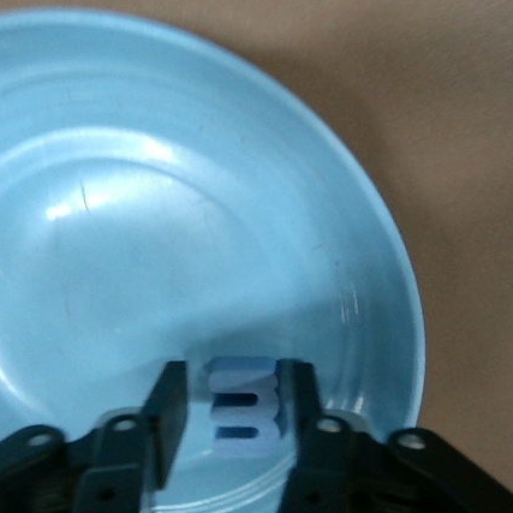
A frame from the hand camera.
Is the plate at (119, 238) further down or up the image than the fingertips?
The plate at (119, 238) is further up in the image.
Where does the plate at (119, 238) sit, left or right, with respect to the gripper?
Left, no doubt.
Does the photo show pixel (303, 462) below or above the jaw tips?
In the photo, pixel (303, 462) is below the jaw tips.
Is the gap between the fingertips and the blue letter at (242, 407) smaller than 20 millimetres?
yes
